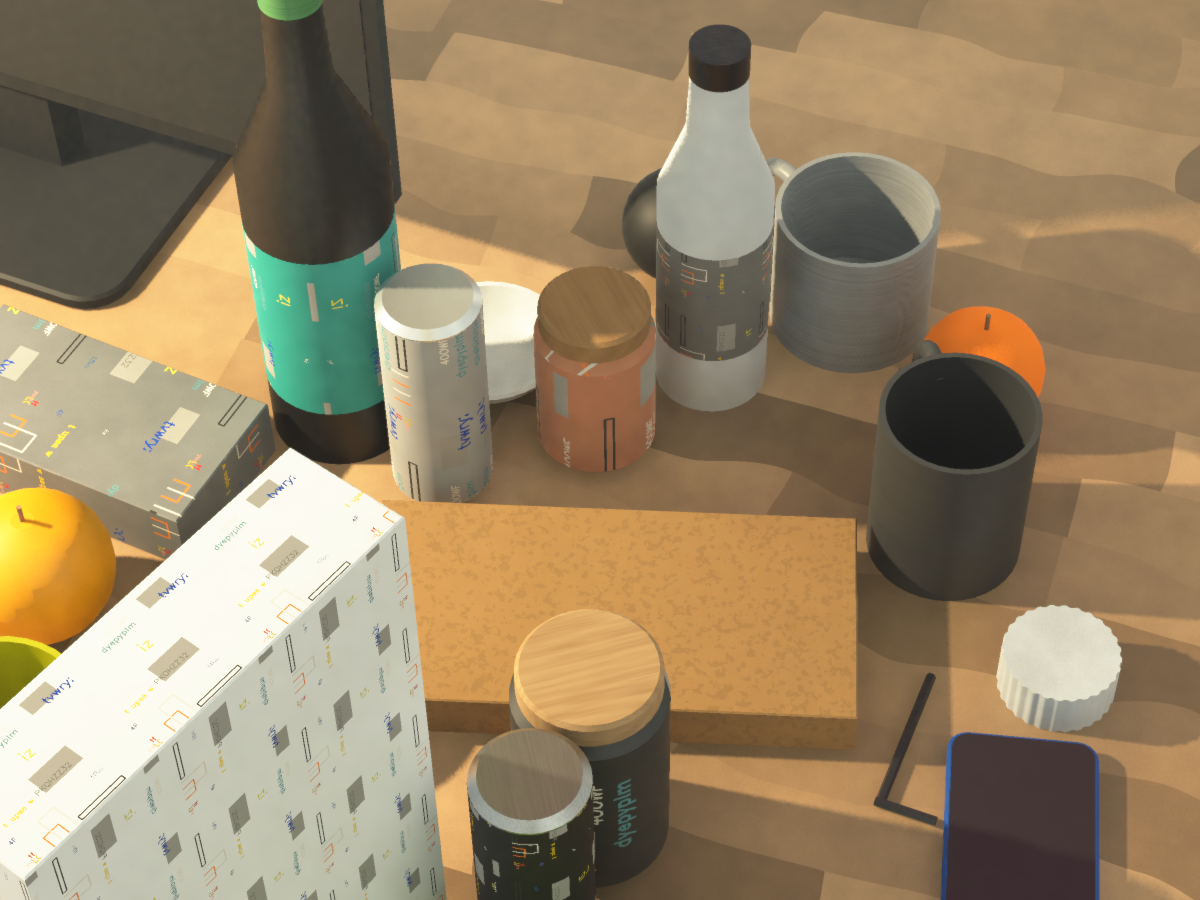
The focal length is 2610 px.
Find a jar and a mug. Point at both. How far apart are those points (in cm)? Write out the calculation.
Jar: at (595, 369), depth ≈ 131.4 cm
Mug: at (852, 228), depth ≈ 145.7 cm
Difference across the image ≈ 16.6 cm
Depth difference = 145.7 - 131.4 = 14.3 cm
Total distance = √(difference across the image² + depth difference²) = √(16.6² + 14.3²) = 21.9 cm
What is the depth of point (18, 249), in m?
1.479
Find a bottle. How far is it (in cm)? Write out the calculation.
Position in the image: (714, 236)
Opposite edges: (656, 215), (773, 219)
Apparent size = √((773 - 656)² + (219 - 215)²) = 117 px
Physical size ≈ 5.9 cm
Distance from the camera = focal length · physical size / apparent size = 2610 · 5.9 / 117 = 131.6 cm
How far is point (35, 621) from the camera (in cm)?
126.7
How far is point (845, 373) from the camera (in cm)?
142.3
